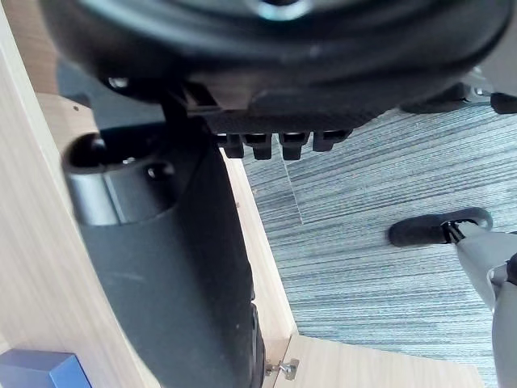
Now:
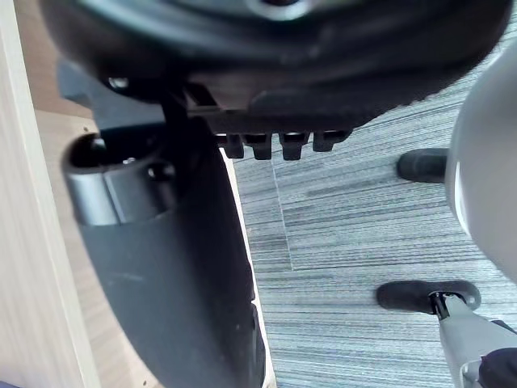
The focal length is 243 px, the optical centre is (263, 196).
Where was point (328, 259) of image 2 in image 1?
[337, 208]
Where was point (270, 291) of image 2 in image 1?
[283, 247]
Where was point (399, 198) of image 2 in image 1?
[404, 133]
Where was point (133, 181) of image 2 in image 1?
on the gripper
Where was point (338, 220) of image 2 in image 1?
[343, 166]
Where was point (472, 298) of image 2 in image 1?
[484, 222]
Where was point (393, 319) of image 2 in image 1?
[406, 256]
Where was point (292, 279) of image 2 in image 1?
[303, 232]
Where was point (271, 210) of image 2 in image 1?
[274, 167]
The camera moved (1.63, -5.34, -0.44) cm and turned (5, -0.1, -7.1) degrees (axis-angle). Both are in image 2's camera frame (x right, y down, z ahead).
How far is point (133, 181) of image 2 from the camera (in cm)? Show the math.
In image 1: it moves with the camera, so can't triangulate
Estimated depth ~ 4.8 cm
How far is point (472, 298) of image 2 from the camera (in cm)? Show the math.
In image 1: (484, 222)
Lens distortion: small
With the camera's turn undone = (484, 222) rotated by (-5, 0.1, 7.1) degrees = (483, 272)
Shift in y = 272 - 298 = -26 px
Pixels from centre = 272 - 196 = 76 px
Depth = (focal length * move down - pixels from centre * move ahead) / shift = (243 * (-5.34) - 76 * (-0.44)) / (-26) = (-1297.62 - (-33.44)) / (-26) = -1264.18 / (-26) = 48.6 cm
